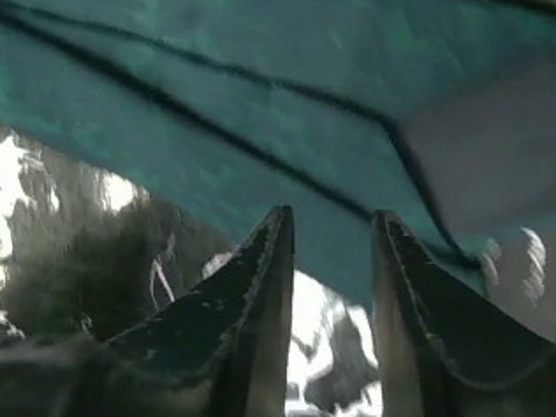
Estimate the distance from the camera to the point at 518,134.
18.1 centimetres
i need the depth for the point at 409,391
9.4 centimetres
Please tell me the depth of the point at 196,175 as seen from the camera.
21.3 centimetres
Now determine: the point at 451,90 or the point at 477,284, which is farther from the camera?
the point at 477,284
please estimate depth for the point at 356,27
17.5 centimetres
